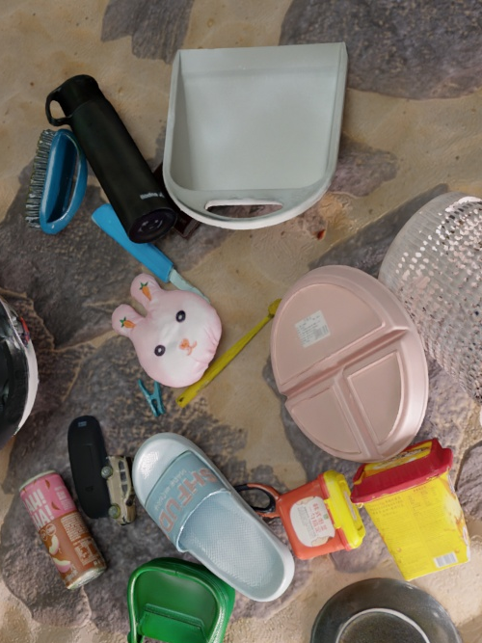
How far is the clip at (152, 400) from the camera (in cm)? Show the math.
Edges: (140, 378), (161, 415)
Actual size ≈ 5.5 cm
Size in the image = √((161 - 140)² + (415 - 378)²) = 43 px
Focal length ≈ 880 px
Depth = focal length × actual size / size in the image = 880 × 5.5 / 43 = 112.6 cm
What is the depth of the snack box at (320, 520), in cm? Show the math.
Edges: (322, 472), (353, 549)
Actual size ≈ 9.5 cm
Size in the image = √((353 - 322)² + (549 - 472)²) = 83 px
Depth = focal length × actual size / size in the image = 880 × 9.5 / 83 = 100.7 cm
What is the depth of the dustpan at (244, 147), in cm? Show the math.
Edges: (255, 47), (255, 229)
Actual size ≈ 21.6 cm
Size in the image = 229 - 47 = 182 px
Depth = focal length × actual size / size in the image = 880 × 21.6 / 182 = 104.4 cm
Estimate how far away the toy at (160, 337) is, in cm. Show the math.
Edges: (115, 309), (208, 366)
Actual size ≈ 14.0 cm
Size in the image = √((208 - 115)² + (366 - 309)²) = 109 px
Depth = focal length × actual size / size in the image = 880 × 14.0 / 109 = 113.0 cm
